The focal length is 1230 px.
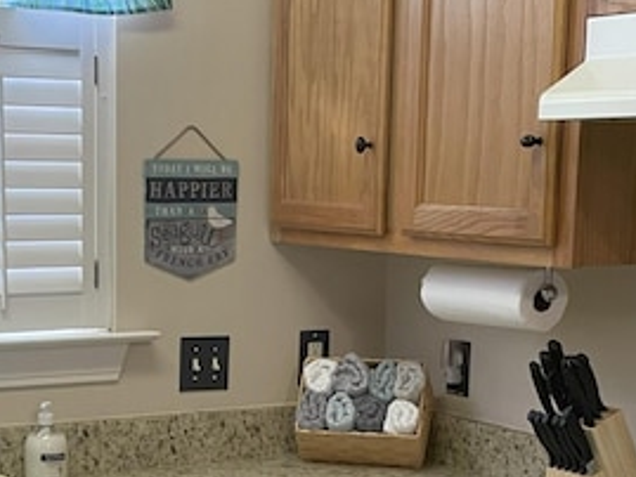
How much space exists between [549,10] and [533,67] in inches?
3.9

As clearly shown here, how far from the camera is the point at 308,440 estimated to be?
2701 millimetres

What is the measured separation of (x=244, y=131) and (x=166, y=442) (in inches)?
27.9

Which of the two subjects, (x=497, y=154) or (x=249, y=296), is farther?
(x=249, y=296)

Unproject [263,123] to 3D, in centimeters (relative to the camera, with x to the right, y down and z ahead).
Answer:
(-12, -26, 276)

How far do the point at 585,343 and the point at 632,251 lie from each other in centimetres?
40

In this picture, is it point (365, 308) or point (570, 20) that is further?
point (365, 308)

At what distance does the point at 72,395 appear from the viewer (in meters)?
2.56

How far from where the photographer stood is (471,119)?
2.23m

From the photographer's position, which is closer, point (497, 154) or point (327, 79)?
point (497, 154)

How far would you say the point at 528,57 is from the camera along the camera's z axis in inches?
83.4

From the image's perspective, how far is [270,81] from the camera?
2.75 meters

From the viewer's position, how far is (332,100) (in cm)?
255

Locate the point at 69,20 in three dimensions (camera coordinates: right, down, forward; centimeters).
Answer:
(-52, -46, 250)

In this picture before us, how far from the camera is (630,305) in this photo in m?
2.40

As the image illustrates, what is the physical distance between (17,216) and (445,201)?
870 mm

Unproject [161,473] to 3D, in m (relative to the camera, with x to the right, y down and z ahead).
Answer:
(-0.33, 0.50, 2.61)

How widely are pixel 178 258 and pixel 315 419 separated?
46cm

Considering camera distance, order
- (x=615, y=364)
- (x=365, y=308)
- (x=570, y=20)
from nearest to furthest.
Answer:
(x=570, y=20) < (x=615, y=364) < (x=365, y=308)

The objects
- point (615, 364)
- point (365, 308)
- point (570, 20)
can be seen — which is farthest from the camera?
point (365, 308)

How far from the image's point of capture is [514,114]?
214cm

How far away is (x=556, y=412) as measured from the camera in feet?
7.27

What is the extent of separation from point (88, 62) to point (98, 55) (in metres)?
0.03
